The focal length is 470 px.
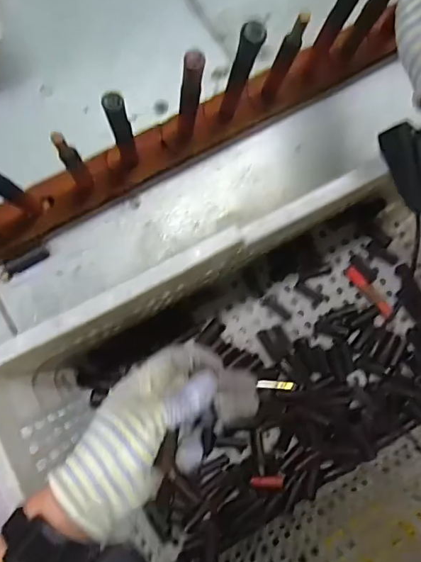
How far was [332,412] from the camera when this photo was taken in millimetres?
630

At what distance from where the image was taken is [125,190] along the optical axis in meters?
0.495

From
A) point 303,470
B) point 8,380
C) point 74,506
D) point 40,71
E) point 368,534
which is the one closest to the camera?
point 74,506

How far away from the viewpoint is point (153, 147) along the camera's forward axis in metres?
0.489

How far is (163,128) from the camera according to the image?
0.486m

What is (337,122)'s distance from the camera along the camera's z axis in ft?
1.797

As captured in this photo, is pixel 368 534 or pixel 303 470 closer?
pixel 368 534

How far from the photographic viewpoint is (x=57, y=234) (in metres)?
0.488

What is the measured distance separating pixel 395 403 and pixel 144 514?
37.0 cm

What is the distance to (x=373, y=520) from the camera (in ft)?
1.613

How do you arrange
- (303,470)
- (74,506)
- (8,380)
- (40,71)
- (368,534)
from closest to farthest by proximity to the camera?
(74,506) < (8,380) < (368,534) < (40,71) < (303,470)

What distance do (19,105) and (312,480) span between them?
58.6 centimetres

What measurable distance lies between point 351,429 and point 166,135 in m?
0.437

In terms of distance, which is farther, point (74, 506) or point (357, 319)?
point (357, 319)

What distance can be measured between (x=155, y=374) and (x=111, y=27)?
0.415 m

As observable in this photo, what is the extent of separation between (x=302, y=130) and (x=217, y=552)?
0.534m

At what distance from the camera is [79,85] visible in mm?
556

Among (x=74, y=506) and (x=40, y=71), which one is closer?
(x=74, y=506)

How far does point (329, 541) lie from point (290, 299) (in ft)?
1.016

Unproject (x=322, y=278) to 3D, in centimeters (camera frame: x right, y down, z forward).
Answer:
(16.2, -0.3, 68.3)

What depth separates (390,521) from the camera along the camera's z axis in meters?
0.469

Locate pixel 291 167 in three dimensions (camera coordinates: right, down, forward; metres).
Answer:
(0.092, -0.128, 0.536)

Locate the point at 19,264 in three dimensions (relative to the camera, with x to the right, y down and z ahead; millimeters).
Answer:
(-195, -17, 486)
